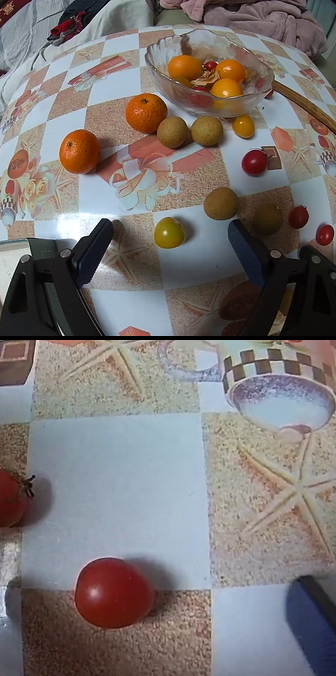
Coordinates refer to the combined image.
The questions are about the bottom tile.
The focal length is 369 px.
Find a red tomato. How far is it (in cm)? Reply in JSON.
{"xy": [114, 592], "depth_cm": 10.3}
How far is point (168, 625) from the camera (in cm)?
11.6
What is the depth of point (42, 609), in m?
0.120
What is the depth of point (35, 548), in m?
0.126
